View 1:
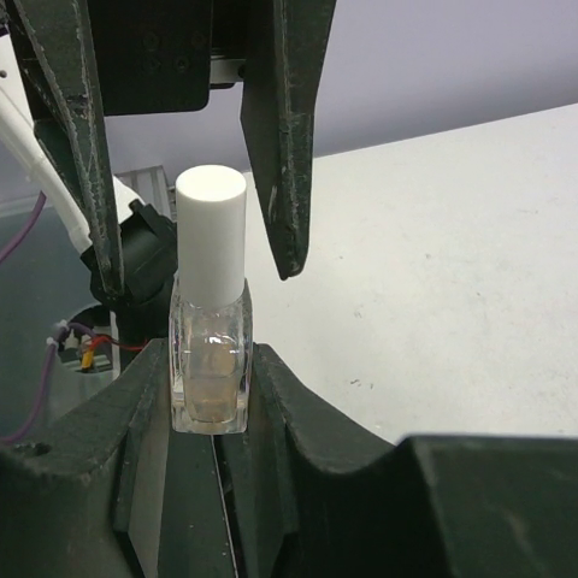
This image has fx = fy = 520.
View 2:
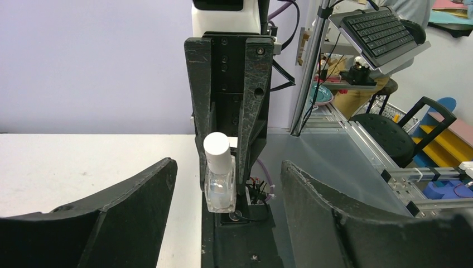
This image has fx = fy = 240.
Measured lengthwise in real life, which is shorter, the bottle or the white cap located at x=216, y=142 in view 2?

The white cap.

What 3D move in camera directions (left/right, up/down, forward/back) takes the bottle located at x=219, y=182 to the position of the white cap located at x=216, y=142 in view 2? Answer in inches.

Left 0 inches, up 1 inch, back 1 inch.

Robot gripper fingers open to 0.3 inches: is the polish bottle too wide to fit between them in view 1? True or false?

True.

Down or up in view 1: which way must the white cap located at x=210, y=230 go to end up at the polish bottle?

Down.

